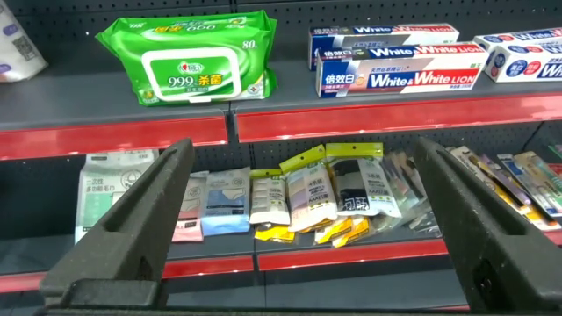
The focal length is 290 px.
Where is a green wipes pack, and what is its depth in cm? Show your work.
Position in the image: (194, 58)
Edges: (122, 62), (268, 55)
Span in the image = sqrt((268 - 122)^2 + (62 - 55)^2) = 146 px
Actual span: about 18.2 cm
Distance = focal length * actual span / span in the image = 290 * 18.2 / 146 = 36.2 cm
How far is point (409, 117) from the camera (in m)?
0.41
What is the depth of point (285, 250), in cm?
68.9
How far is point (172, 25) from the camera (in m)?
0.36
